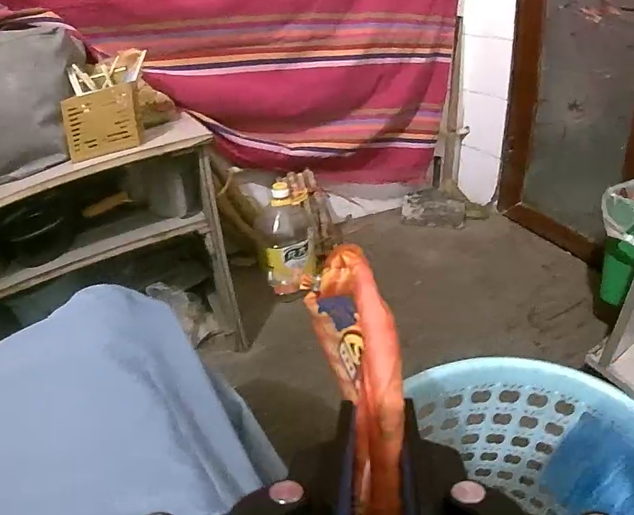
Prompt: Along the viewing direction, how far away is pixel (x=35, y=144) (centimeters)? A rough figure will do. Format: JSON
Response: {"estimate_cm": 71}

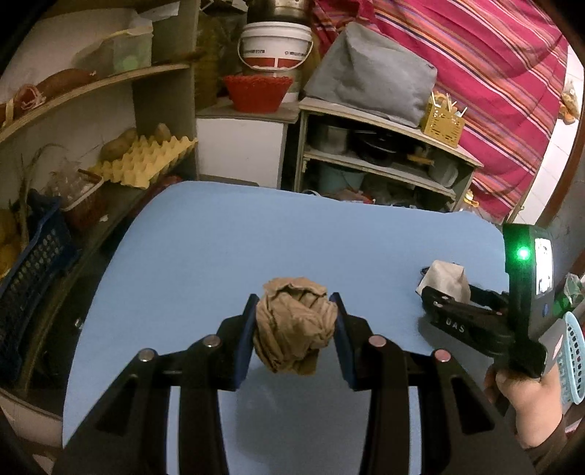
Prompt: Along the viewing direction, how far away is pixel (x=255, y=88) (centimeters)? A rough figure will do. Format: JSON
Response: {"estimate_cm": 59}

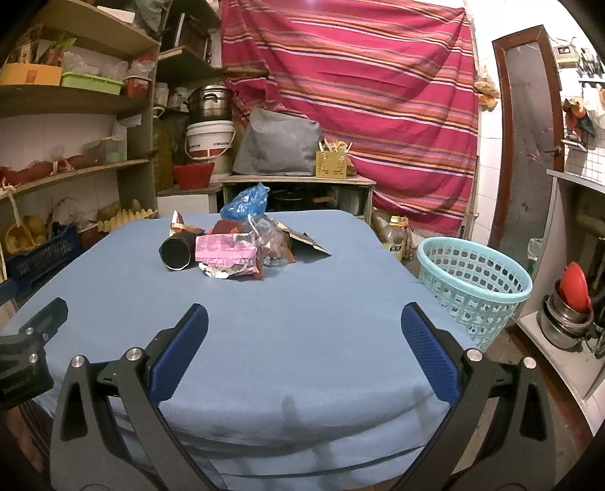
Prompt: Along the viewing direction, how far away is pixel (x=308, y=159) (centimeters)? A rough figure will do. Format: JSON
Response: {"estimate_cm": 113}

